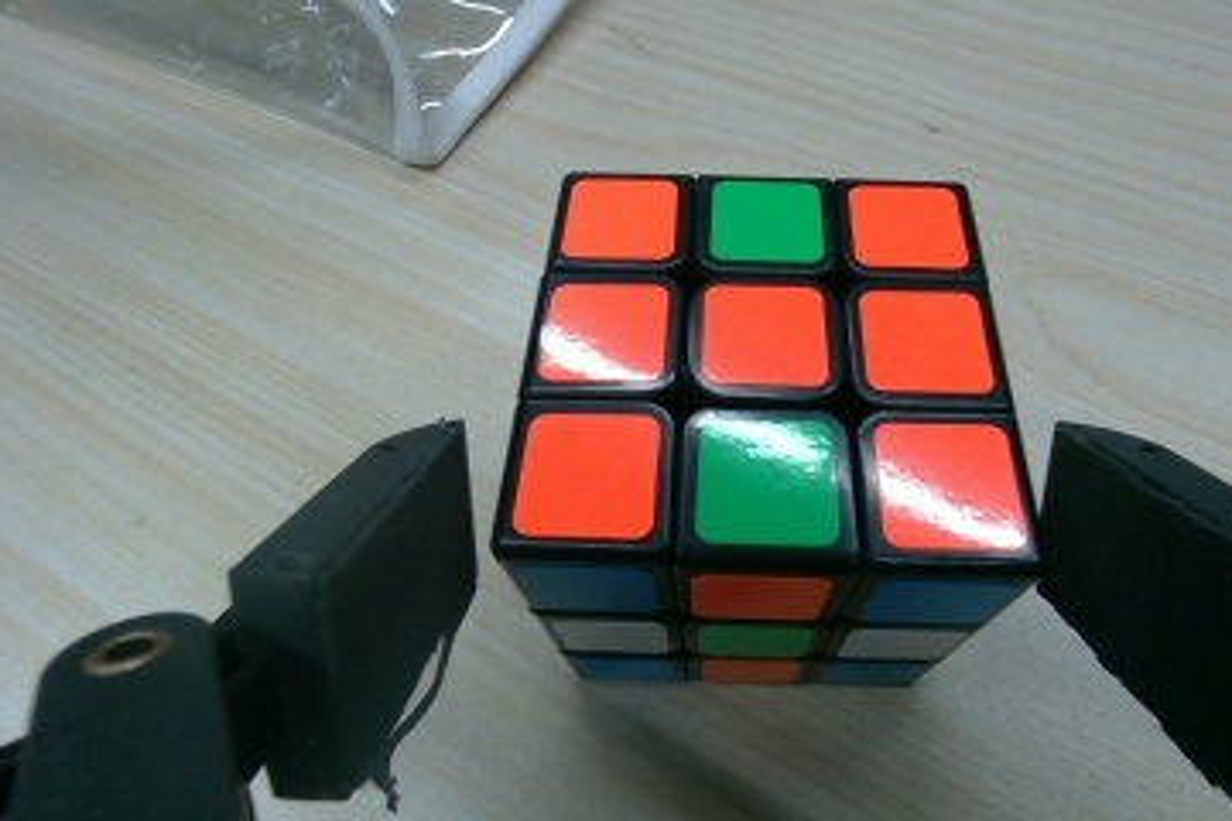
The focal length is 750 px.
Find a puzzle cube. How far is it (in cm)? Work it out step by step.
Pixel: (764, 521)
Edge pixels: (514, 424), (1017, 437)
Size in pixels = sqrt((1017 - 514)^2 + (437 - 424)^2) = 503 px
Physical size ≈ 5.4 cm
Distance = focal length * physical size / size in pixels = 750 * 5.4 / 503 = 8.1 cm
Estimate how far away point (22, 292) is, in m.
0.168
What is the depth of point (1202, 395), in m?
0.149
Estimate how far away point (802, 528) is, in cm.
7.5
